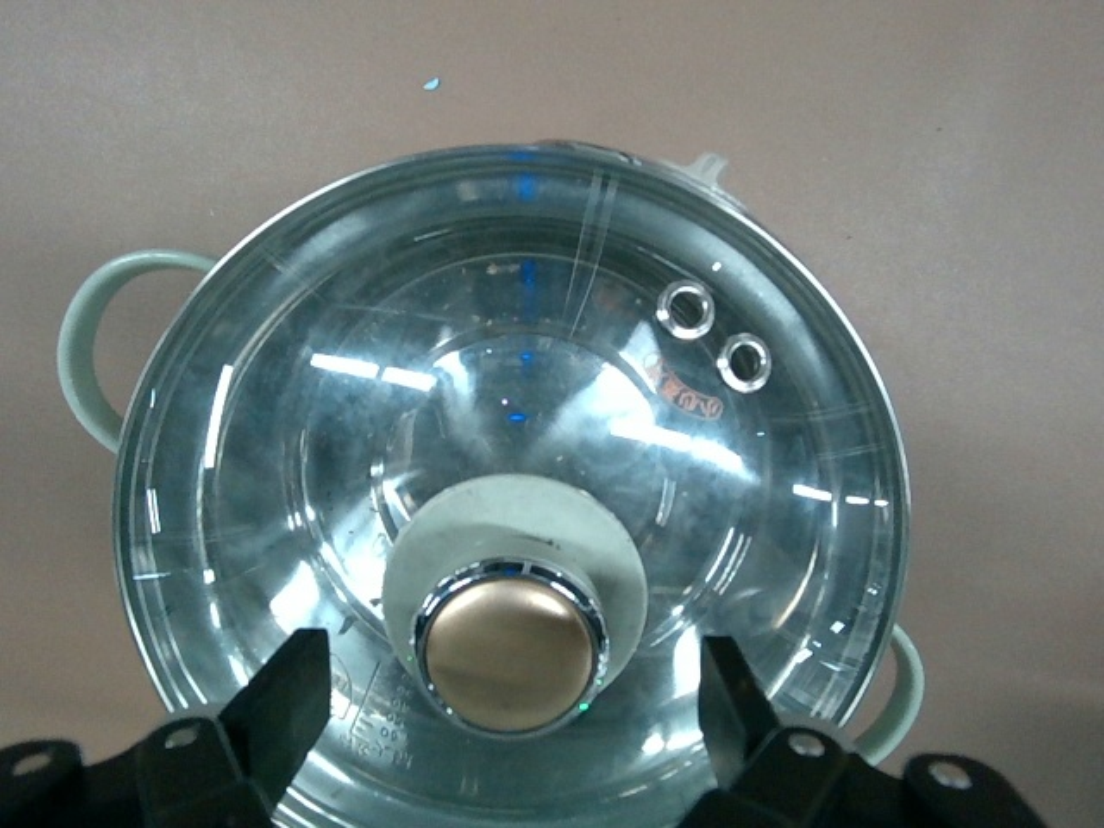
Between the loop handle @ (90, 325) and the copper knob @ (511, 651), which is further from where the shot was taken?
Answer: The loop handle.
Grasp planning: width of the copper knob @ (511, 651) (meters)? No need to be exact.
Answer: Probably around 0.04 meters.
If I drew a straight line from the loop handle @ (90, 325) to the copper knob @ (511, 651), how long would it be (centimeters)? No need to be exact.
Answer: It comes to 16 centimeters.
